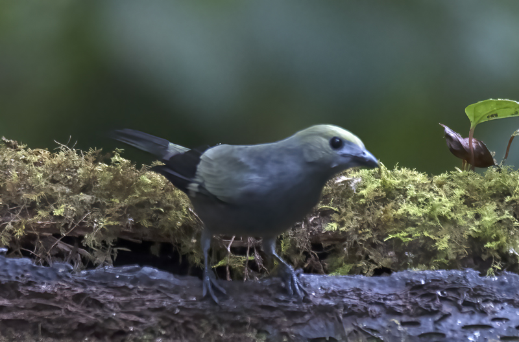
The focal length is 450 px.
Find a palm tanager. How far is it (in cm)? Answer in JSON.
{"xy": [255, 184], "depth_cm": 27.2}
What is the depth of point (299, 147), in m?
0.278
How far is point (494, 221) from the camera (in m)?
0.346
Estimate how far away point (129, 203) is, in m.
0.355
